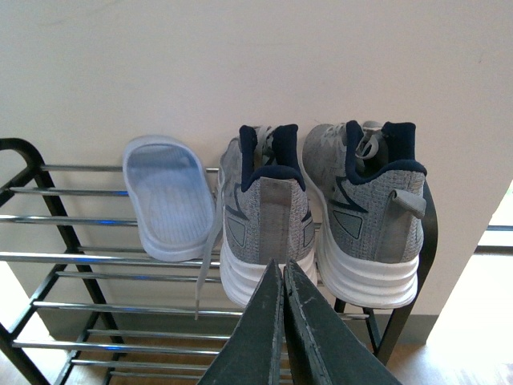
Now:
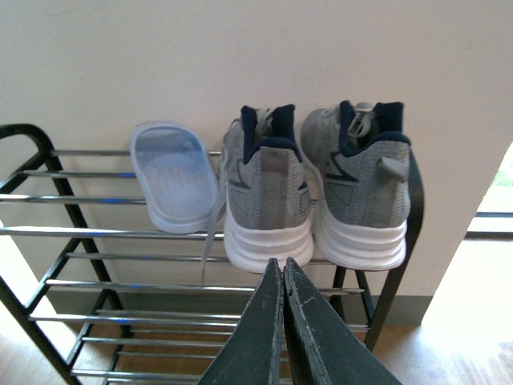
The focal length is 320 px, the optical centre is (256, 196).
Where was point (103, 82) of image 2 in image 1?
[96, 95]
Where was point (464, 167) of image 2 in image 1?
[473, 184]
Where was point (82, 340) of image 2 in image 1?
[71, 362]
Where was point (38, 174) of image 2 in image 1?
[26, 191]
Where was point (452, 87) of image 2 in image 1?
[461, 103]
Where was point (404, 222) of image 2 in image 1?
[417, 256]
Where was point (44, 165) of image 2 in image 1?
[33, 181]
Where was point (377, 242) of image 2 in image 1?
[388, 278]
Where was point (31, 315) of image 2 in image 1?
[15, 341]
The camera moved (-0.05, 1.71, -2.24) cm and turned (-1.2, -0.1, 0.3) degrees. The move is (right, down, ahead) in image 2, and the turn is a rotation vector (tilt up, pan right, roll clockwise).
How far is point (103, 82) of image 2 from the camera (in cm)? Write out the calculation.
Same point in image 1: (96, 95)
Lens distortion: small
Corrected for the turn = (96, 95) rotated by (1.2, 0.1, -0.3) degrees = (95, 89)
Disparity in x = 95 - 103 = -8 px, too small to triangulate
Estimated depth ≈ 44.3 cm
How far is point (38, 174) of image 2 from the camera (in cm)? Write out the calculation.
Same point in image 1: (26, 191)
Lens distortion: small
Corrected for the turn = (26, 191) rotated by (1.2, 0.1, -0.3) degrees = (27, 186)
Disparity in y = 186 - 174 = 12 px
Pixels from centre = 186 - 196 = -10 px
Depth = (focal length · move down - pixels from centre · move ahead) / disparity = (320 · 1.71 - (-10) · (-2.24)) / 12 = (547.2 - 22.4) / 12 = 524.8 / 12 = 43.7 cm
